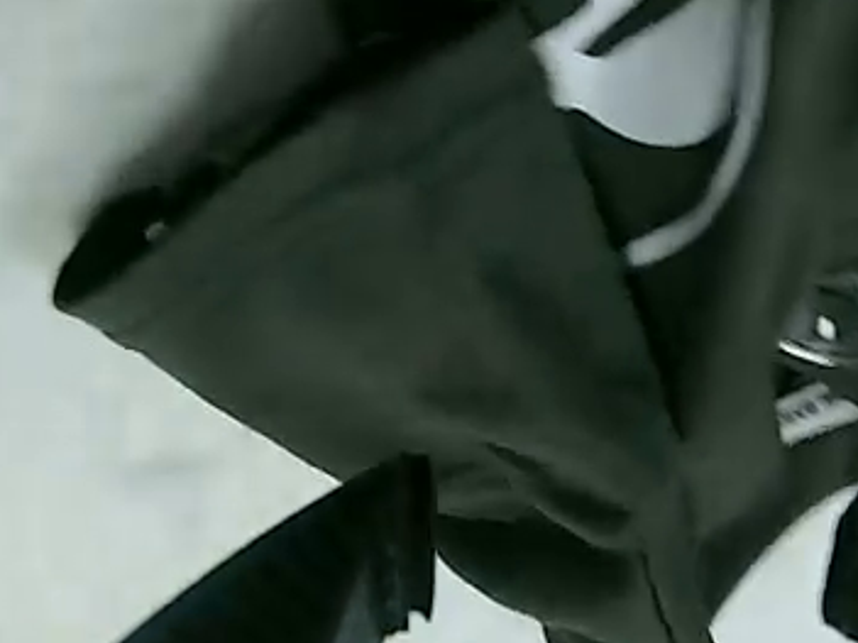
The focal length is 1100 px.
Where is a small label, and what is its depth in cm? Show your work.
Pixel: (810, 411)
Opposite edges: (780, 423), (844, 400)
Size in pixels = √((844 − 780)² + (423 − 400)²) = 68 px
True size ≈ 1.6 cm
Depth = focal length × true size / size in pixels = 1100 × 1.6 / 68 = 25.9 cm
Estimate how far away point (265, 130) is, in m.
0.214
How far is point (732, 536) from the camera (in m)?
0.262
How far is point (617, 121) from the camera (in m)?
0.212
